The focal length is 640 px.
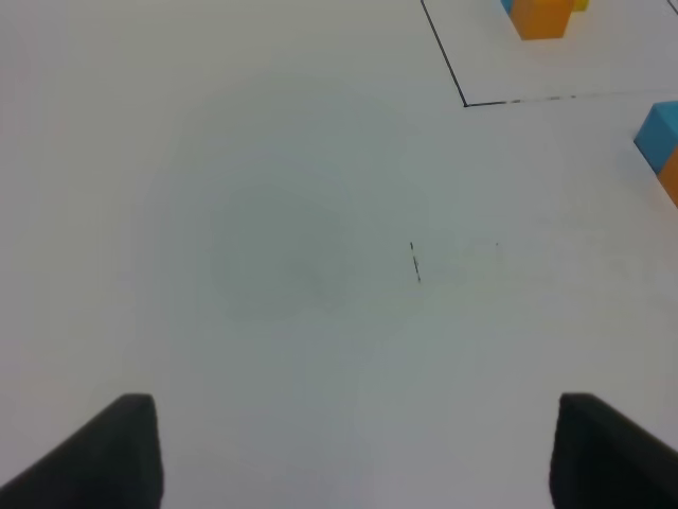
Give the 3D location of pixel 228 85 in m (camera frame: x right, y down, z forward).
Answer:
(-0.097, -0.144, 0.538)

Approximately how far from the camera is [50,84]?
1.735ft

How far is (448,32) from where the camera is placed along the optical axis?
0.59m

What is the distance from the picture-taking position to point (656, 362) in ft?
1.32

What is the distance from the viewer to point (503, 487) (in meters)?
0.35

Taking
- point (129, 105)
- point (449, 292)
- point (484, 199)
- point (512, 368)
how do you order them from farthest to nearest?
point (129, 105) → point (484, 199) → point (449, 292) → point (512, 368)

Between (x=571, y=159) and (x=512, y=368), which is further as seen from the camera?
(x=571, y=159)

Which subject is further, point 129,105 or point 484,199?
point 129,105

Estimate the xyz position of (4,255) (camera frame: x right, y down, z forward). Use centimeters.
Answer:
(-22.5, -0.2, 42.8)

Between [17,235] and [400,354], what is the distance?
0.883ft

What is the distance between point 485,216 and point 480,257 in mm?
37

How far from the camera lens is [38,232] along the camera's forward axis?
440 mm

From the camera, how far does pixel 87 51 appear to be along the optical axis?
0.56m

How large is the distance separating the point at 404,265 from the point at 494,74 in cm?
22.4

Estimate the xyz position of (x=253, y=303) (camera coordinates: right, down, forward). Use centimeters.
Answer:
(-5.9, 2.9, 41.4)

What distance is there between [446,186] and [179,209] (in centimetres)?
19.6

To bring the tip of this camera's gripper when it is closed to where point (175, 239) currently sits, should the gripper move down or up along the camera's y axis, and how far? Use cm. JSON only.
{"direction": "up", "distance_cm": 4.4}

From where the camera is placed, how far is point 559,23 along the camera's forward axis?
58.2 centimetres

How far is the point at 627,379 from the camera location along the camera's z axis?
39.4 cm

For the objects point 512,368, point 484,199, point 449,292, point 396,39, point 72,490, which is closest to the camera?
point 72,490

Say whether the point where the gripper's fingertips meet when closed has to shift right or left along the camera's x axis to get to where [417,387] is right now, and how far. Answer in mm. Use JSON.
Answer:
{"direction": "right", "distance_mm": 40}

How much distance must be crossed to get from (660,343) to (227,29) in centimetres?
43.7

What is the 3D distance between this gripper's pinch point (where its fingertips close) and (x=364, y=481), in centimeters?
24.4

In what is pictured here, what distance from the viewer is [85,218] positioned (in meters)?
0.45

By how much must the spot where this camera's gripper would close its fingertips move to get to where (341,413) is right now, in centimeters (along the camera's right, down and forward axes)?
(-0.5, 5.9, 24.9)

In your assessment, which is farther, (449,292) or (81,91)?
(81,91)

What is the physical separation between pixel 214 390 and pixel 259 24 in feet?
1.18
